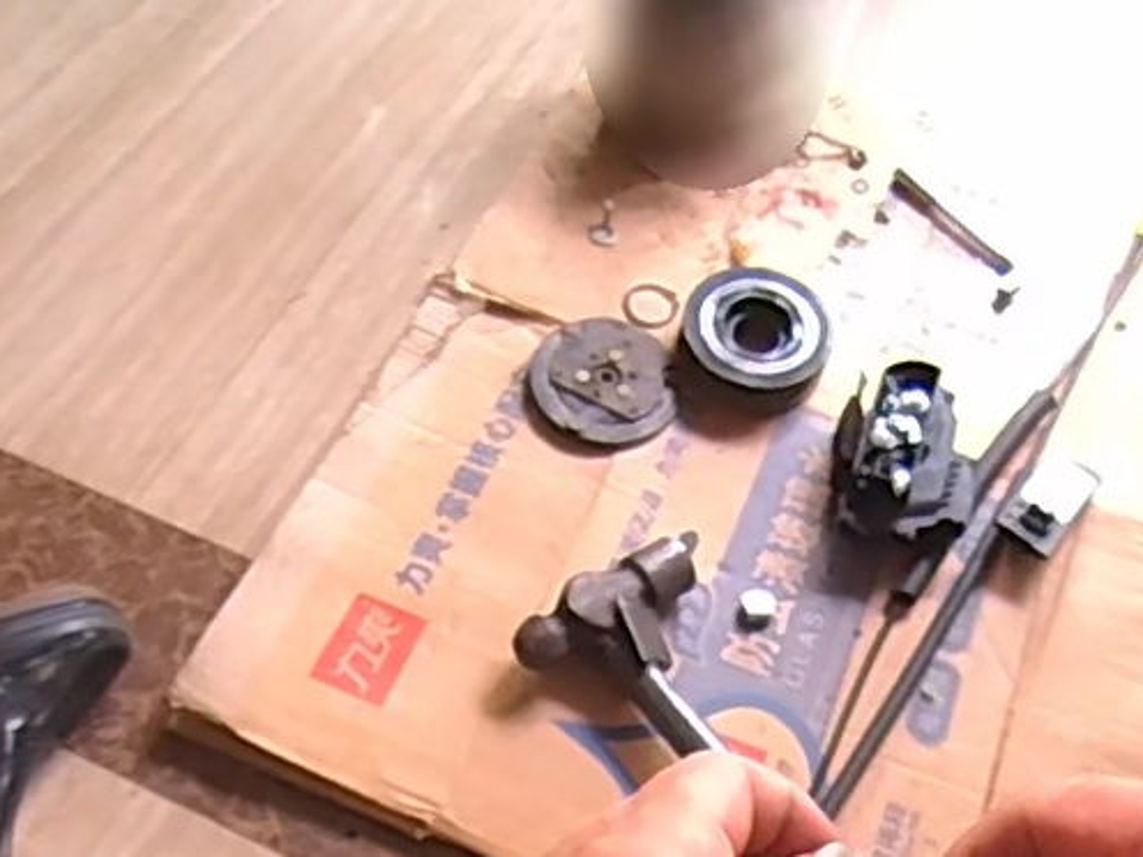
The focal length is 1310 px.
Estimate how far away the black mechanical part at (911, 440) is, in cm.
85.9
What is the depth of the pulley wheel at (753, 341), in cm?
92.2
